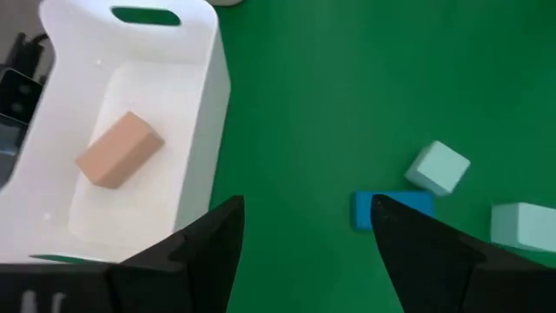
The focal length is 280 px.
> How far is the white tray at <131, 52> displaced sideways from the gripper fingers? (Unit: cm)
That's 15 cm to the left.
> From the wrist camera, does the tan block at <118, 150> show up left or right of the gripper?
Hmm, left.
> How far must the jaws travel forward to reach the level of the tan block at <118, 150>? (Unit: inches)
Roughly 5 in.
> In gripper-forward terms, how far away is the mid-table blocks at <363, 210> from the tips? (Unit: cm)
Roughly 9 cm.
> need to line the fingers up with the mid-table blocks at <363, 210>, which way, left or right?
Pretty sure it's right.
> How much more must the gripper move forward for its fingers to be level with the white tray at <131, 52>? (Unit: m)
The white tray at <131, 52>: 0.19 m.
